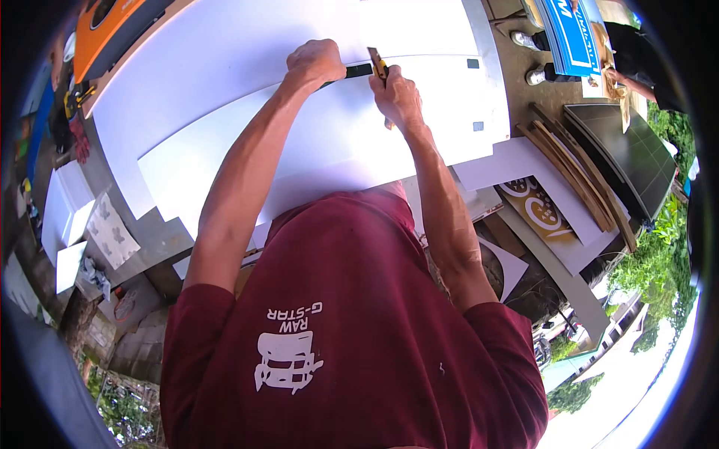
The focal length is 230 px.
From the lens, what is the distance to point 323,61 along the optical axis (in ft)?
0.814

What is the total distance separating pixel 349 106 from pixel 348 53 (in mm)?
116

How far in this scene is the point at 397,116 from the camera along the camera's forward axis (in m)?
0.312

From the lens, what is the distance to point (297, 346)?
0.183m

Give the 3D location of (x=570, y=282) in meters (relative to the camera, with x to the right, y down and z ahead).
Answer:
(0.963, 0.229, 0.661)

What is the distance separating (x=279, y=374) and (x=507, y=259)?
1.089 metres

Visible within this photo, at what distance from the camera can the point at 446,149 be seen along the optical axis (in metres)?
0.470

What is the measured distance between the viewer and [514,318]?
23.2cm

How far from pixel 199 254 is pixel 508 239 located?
3.990 ft

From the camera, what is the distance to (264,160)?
249 millimetres

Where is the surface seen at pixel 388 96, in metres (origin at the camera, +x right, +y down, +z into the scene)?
(0.054, -0.209, 0.310)

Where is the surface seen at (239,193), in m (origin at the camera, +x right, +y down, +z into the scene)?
(-0.129, -0.043, 0.234)

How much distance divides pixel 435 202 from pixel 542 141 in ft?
4.640

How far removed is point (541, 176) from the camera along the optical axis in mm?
997

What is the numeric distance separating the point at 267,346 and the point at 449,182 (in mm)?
318

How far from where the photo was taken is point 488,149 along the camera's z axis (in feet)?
1.574

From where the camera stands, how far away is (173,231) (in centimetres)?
52.2

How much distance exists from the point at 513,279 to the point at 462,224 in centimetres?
79.2
